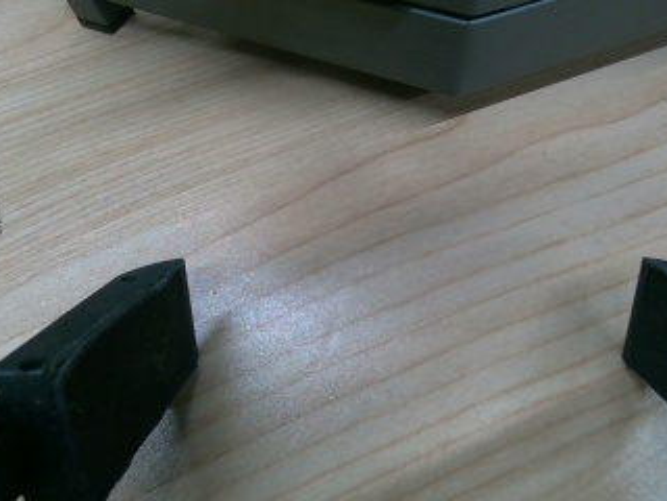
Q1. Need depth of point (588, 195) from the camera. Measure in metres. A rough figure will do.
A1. 0.15 m

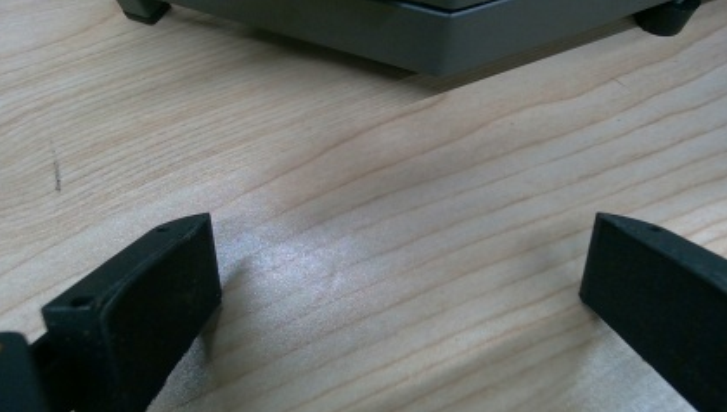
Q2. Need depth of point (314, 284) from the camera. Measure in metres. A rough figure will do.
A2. 0.13 m

